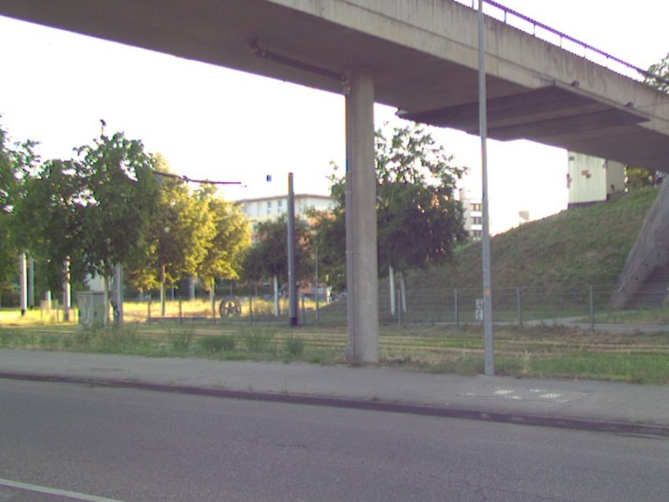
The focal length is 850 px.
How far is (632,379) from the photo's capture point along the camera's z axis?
12.7 m

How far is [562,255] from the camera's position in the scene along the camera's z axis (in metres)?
42.0

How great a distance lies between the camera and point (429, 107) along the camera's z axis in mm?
21059

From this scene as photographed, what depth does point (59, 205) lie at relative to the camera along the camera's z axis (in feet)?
81.6

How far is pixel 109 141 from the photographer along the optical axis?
24.4 meters

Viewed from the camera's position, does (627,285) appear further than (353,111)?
Yes

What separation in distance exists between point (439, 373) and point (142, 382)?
17.1 ft

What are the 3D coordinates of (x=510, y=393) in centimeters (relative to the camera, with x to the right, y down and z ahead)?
(256, 201, 1212)

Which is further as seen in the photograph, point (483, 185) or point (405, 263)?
point (405, 263)

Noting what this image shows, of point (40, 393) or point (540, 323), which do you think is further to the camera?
point (540, 323)

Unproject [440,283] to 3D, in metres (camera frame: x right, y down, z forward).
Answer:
(5.62, 1.66, 44.12)

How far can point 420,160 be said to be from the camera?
3373 cm

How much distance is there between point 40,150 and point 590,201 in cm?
2869

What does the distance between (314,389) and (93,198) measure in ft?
43.2

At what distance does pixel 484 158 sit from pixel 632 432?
6.15 metres

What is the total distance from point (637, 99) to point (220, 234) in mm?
39263

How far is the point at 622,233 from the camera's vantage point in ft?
135

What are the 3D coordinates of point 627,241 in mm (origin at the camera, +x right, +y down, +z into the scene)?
(14247, -459, 40334)

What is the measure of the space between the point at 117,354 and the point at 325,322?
62.7 feet

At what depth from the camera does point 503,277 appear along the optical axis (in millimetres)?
42025

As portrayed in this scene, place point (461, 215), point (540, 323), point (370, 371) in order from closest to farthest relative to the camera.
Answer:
point (370, 371), point (540, 323), point (461, 215)

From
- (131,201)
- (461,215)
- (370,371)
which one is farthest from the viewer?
(461,215)

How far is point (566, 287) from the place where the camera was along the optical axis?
3874 centimetres
